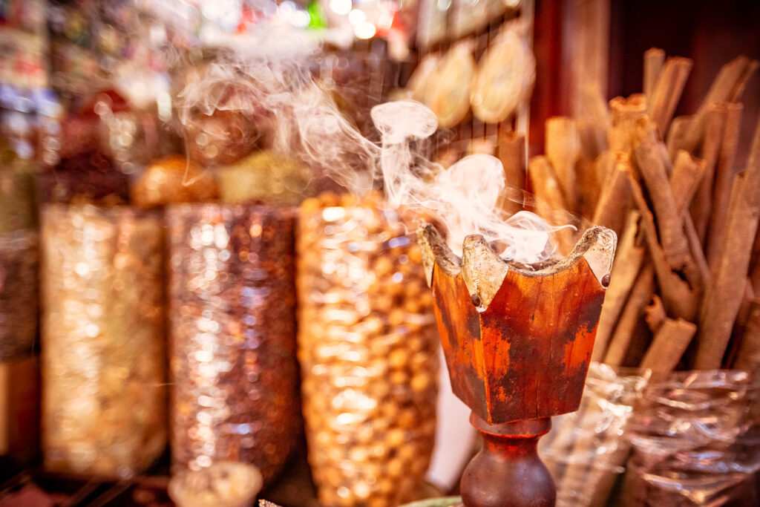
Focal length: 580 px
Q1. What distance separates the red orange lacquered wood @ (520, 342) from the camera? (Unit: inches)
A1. 14.6

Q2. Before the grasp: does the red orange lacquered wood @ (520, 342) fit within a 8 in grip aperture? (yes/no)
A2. Yes.

